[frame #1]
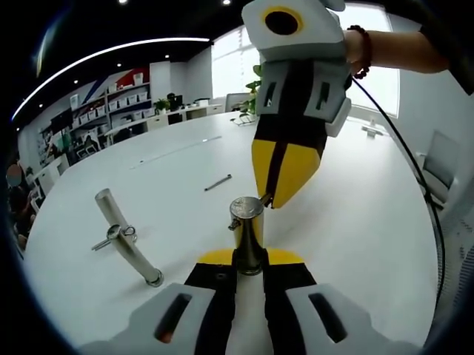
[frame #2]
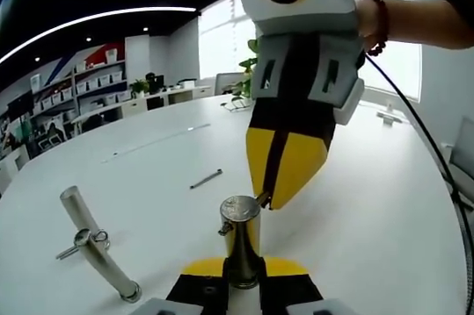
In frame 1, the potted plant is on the left.
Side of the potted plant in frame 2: left.
